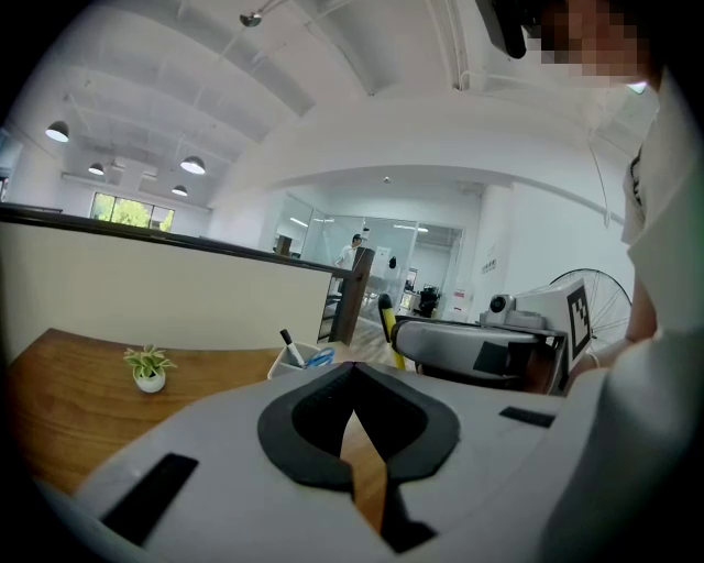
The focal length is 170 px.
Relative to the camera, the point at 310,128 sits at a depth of 2.15 metres.
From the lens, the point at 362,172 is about 1.76 metres away.
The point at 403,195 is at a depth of 3.25 metres.
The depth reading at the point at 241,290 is 0.58 metres.
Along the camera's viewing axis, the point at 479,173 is 1.15 metres out.
